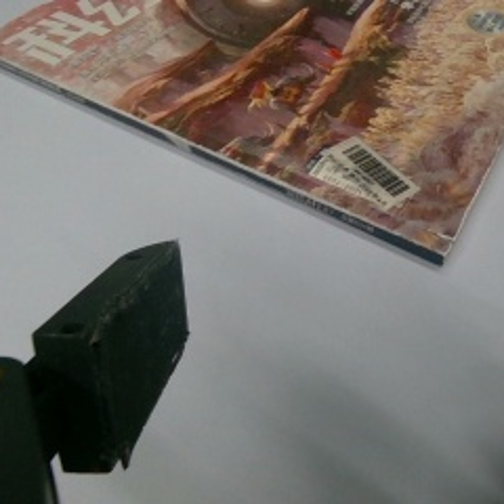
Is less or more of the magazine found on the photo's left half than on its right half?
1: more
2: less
2
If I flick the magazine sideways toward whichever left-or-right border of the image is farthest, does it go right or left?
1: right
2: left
2
